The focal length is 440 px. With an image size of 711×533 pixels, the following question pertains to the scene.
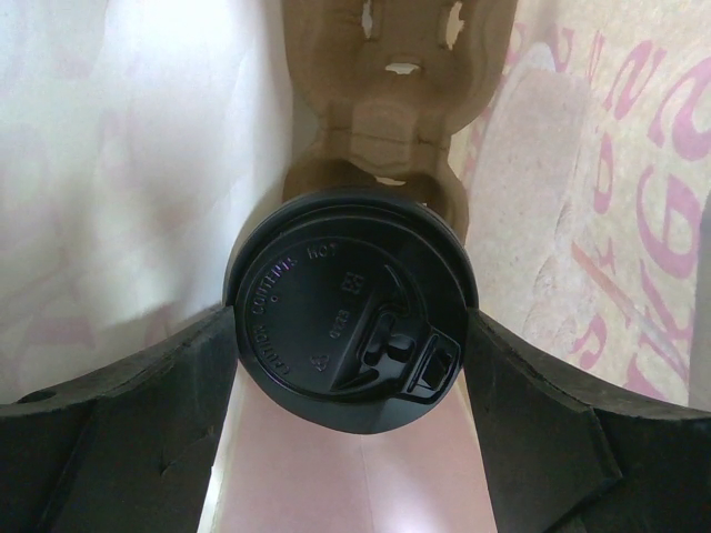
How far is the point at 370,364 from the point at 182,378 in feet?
0.201

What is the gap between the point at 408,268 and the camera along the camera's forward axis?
0.453 ft

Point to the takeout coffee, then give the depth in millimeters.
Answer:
(350,305), 142 millimeters

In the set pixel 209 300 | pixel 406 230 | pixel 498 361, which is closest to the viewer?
pixel 498 361

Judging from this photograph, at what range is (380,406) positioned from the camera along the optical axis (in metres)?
0.146

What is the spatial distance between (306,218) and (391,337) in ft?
0.155

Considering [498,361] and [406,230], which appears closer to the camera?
[498,361]

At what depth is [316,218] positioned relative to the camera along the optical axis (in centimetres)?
13.4

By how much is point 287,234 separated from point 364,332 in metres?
0.040

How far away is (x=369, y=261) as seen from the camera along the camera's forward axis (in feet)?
0.453

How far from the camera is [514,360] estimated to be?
104 millimetres

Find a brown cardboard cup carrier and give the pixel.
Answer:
[383,111]

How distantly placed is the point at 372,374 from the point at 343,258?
1.59 inches

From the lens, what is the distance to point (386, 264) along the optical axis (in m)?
0.138

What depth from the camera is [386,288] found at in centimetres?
14.0

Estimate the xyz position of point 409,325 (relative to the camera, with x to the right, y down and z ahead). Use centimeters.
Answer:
(1.5, 2.0, 14.1)

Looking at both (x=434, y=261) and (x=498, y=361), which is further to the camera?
(x=434, y=261)

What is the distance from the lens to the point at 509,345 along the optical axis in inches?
4.48

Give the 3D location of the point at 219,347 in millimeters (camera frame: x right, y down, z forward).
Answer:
(-43, 25, 130)
